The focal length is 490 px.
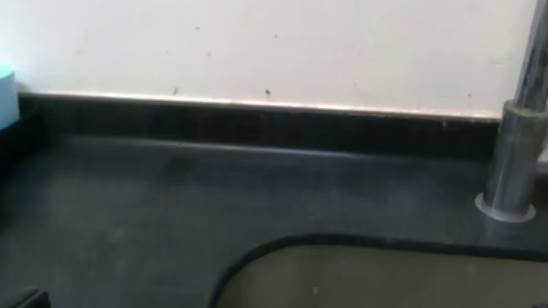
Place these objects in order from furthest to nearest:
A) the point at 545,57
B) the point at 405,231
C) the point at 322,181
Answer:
the point at 322,181
the point at 405,231
the point at 545,57

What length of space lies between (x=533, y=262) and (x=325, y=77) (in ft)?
0.806

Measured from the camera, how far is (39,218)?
414 millimetres

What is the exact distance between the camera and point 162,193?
1.452 ft

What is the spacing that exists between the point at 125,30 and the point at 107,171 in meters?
0.142

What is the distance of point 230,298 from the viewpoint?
32.8 cm

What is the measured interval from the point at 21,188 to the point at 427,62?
1.299 ft

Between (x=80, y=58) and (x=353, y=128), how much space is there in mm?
293

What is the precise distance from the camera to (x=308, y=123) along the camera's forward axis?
1.605 ft

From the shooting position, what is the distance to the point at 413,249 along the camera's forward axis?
0.365 metres

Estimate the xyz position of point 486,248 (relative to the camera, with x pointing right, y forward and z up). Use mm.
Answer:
(162, 361, -71)

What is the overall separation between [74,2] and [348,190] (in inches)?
12.85

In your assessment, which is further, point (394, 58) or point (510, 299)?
point (394, 58)

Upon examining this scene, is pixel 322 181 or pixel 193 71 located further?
pixel 193 71

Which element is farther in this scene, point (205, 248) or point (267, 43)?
point (267, 43)

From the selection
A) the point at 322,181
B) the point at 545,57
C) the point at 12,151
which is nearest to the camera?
the point at 545,57

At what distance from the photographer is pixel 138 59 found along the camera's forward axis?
0.504 m

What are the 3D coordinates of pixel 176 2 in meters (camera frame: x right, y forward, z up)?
(-0.093, 0.468, 0.146)

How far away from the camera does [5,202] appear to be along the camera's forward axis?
17.15 inches

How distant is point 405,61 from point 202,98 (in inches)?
8.22

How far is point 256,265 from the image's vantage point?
35.4 cm

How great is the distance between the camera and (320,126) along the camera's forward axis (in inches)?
19.19

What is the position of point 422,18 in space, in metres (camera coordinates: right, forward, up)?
(0.135, 0.435, 0.123)
